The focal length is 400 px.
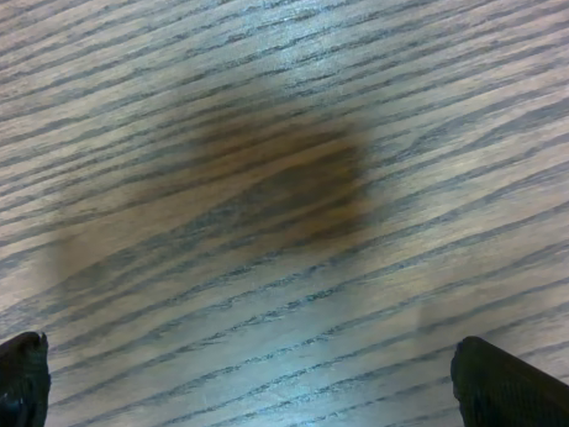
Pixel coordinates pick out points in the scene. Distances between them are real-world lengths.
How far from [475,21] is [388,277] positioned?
0.232 ft

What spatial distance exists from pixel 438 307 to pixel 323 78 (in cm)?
7.3

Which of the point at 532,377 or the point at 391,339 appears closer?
the point at 532,377

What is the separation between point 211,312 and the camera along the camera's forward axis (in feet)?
0.39

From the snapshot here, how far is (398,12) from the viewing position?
102 mm

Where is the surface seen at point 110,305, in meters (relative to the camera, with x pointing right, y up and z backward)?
(-0.052, -0.028, -0.117)

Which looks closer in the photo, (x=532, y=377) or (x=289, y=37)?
(x=532, y=377)

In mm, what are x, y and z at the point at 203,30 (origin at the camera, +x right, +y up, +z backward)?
(-21, 47, -102)

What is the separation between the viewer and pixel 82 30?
0.10 m

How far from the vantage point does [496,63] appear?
4.14 inches

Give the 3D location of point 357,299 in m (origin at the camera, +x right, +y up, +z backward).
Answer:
(0.021, -0.025, -0.118)

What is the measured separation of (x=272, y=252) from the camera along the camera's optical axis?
0.12 m

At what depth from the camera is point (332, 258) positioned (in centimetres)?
11.5

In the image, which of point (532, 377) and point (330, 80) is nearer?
point (532, 377)

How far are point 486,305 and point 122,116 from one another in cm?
11.6

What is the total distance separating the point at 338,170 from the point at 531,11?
2.43 inches

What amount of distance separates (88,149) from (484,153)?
0.11 meters

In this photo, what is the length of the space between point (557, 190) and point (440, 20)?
5.6cm

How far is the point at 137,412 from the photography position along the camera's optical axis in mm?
125

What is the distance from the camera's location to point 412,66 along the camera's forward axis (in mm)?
105

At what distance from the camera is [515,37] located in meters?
0.10
